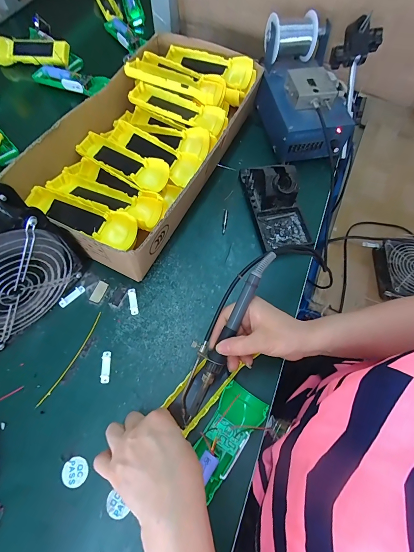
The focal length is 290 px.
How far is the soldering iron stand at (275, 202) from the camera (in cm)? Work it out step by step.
Edges: (265, 166), (283, 246)
Physical size ~ 12.2 cm
Size in pixels = sqrt((283 - 265)**2 + (246 - 166)**2) = 82 px
Depth = focal length * physical size / size in pixels = 290 * 12.2 / 82 = 43.1 cm
